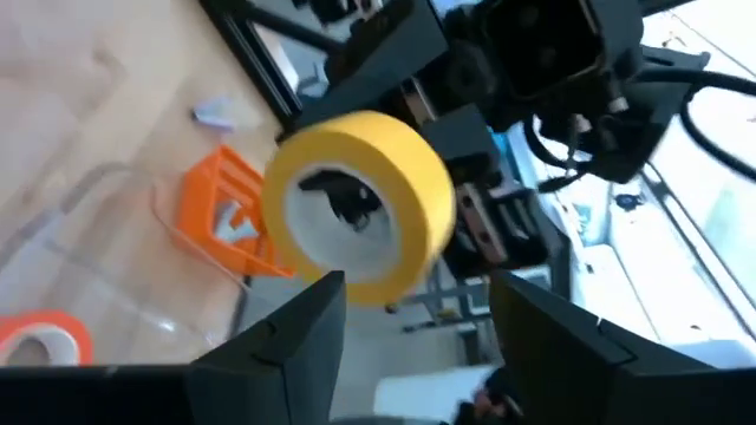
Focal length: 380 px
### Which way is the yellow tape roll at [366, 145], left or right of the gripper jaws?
left

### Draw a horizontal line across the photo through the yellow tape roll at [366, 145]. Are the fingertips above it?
no

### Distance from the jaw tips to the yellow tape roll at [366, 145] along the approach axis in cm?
1.9

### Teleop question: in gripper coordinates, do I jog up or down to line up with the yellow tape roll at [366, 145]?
up

